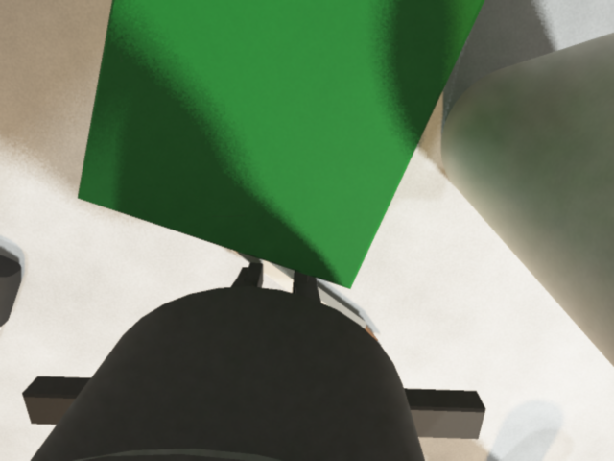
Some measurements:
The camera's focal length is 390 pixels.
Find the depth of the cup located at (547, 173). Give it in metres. 0.064 m
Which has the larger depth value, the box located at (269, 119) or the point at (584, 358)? the point at (584, 358)
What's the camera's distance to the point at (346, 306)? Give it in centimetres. 15.7 cm
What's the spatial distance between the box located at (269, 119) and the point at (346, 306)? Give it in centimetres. 10.0 cm
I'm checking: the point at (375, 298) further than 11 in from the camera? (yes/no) no
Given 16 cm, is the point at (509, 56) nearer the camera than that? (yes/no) yes
